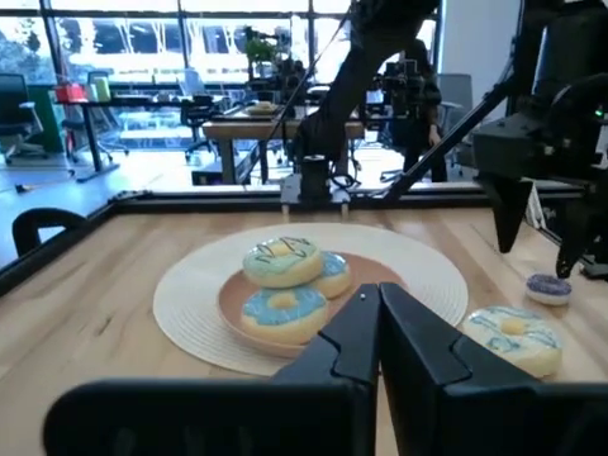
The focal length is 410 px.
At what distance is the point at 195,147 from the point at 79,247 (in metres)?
3.67

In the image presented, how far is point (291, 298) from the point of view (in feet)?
1.31

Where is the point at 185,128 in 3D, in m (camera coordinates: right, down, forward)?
(-1.204, -1.021, 4.352)

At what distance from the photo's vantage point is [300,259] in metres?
0.41

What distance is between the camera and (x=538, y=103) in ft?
1.01

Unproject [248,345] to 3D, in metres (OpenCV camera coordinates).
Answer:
(-0.049, 0.107, 0.380)

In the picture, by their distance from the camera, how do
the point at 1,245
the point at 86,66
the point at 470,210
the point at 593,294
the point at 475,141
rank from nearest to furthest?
the point at 475,141
the point at 593,294
the point at 470,210
the point at 1,245
the point at 86,66

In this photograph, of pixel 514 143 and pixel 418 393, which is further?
pixel 514 143

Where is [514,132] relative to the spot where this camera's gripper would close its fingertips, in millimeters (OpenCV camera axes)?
(133, -90, 178)

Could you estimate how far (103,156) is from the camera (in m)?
4.56

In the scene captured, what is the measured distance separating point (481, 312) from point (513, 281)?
0.475 ft

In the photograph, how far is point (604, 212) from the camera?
28.2 centimetres

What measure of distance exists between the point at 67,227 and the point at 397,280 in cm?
52.2

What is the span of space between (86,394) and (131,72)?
4.67 metres

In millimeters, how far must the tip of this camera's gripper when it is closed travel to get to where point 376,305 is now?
22

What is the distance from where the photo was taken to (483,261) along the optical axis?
538 millimetres

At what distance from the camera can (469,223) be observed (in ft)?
2.23

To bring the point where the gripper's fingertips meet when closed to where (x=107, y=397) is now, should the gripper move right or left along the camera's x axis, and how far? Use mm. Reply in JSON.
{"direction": "left", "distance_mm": 37}

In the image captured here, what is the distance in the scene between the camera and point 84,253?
61.0cm

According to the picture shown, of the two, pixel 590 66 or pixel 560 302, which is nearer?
pixel 590 66

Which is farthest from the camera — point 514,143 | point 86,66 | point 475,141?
point 86,66

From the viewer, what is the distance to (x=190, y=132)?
14.195 ft

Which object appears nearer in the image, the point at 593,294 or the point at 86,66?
the point at 593,294

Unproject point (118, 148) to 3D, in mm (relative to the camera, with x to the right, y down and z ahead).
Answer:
(-1910, -820, 4449)

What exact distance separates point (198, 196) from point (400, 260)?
1.483 ft

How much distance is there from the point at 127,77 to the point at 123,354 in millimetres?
4354

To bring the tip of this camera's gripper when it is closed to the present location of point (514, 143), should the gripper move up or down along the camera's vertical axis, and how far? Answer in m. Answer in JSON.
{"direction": "up", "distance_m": 0.081}
